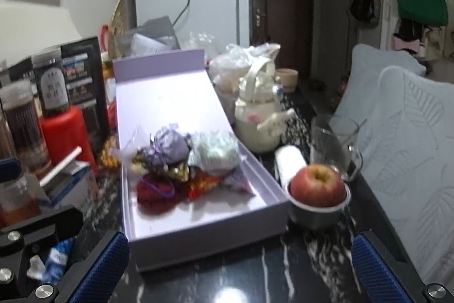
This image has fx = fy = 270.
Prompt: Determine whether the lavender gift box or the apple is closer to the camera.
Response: the apple

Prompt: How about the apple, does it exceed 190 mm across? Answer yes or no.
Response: no

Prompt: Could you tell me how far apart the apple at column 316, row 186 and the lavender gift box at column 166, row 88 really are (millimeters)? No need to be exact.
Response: around 408 mm

